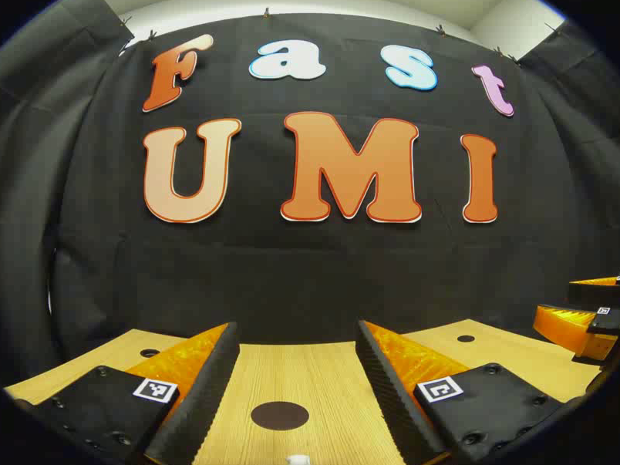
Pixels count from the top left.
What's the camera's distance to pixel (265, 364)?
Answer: Its depth is about 457 mm.
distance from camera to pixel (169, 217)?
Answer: Close to 527 mm.
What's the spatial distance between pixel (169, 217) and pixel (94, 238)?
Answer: It comes to 274 mm.
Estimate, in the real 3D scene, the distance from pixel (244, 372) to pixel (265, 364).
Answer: 58 mm
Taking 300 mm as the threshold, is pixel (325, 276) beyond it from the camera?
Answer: yes
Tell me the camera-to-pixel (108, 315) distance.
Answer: 504 mm or so.
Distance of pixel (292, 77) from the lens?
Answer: It's roughly 529 mm from the lens.
